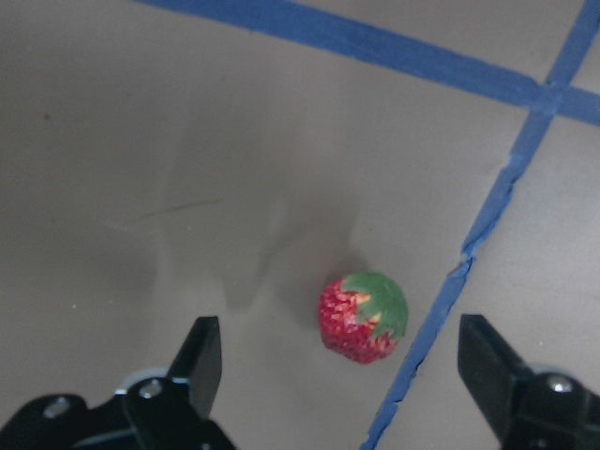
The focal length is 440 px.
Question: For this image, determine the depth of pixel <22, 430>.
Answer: 8.9 centimeters

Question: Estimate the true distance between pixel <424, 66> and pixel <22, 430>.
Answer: 13.6 centimeters

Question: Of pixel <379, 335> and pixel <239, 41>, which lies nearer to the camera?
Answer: pixel <239, 41>

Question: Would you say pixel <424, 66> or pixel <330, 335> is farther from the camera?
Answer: pixel <330, 335>

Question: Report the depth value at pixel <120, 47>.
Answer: 11.5 centimeters

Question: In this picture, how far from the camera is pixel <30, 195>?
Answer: 12.9 centimeters

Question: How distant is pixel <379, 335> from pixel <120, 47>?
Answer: 11.5 centimeters

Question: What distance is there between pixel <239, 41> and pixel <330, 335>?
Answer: 9.7 centimeters

